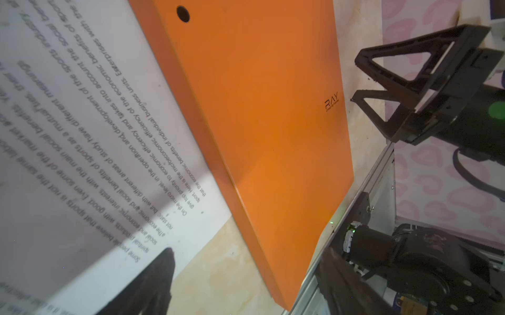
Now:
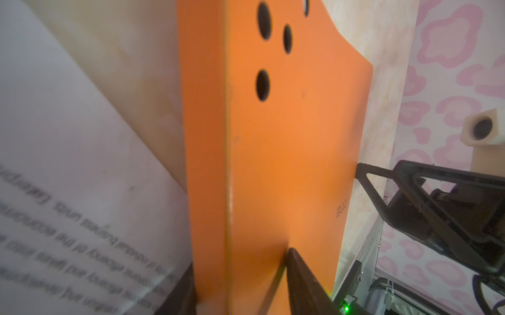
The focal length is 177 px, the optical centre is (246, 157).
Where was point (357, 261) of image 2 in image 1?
[362, 192]
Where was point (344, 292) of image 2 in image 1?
[350, 218]
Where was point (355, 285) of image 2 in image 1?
[365, 216]
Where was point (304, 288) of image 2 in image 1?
on the gripper
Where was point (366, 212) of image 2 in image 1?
[363, 137]
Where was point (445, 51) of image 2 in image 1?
out of view
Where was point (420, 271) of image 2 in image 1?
[443, 205]
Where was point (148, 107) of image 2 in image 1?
out of view
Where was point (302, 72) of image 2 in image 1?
out of view
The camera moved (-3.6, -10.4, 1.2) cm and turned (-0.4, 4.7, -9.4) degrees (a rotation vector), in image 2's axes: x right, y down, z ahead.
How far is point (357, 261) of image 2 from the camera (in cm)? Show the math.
Match in image 1: (362, 192)
Lens distortion: small, but non-square pixels can throw off triangulation
Depth ≈ 36.9 cm
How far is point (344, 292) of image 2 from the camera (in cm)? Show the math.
Match in image 1: (350, 218)
Lens distortion: small, but non-square pixels can throw off triangulation
Depth ≈ 32.2 cm
